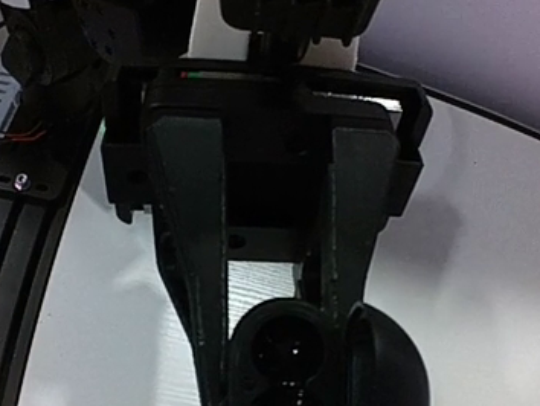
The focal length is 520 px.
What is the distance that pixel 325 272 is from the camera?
127mm

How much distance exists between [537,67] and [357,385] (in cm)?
65.1

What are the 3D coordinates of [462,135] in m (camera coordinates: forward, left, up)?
(0.589, -0.227, 0.084)

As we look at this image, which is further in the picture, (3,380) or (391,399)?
(3,380)

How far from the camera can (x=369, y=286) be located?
1.493ft

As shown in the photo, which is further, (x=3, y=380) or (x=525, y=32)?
(x=525, y=32)

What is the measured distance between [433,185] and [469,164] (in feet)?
0.225

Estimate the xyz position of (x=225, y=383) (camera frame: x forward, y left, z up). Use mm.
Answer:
(112, 10, -40)

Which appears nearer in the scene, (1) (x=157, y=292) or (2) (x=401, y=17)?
(1) (x=157, y=292)

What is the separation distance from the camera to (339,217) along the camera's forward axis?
5.12 inches

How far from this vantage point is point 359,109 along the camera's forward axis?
0.149m

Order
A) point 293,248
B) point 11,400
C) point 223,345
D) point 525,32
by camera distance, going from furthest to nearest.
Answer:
1. point 525,32
2. point 11,400
3. point 293,248
4. point 223,345

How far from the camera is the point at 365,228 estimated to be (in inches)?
5.13

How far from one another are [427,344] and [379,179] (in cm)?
35.1

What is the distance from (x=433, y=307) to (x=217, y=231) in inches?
15.13

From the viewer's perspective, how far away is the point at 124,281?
1.311ft

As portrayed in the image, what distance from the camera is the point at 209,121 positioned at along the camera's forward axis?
13.7 cm

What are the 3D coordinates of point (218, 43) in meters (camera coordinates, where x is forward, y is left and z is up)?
(0.156, 0.016, 0.049)

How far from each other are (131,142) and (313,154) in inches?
2.26

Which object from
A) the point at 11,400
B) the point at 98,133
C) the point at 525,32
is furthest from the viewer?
the point at 525,32

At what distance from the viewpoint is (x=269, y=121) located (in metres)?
0.146

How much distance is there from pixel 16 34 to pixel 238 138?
0.276m

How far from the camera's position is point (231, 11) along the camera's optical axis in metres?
0.116
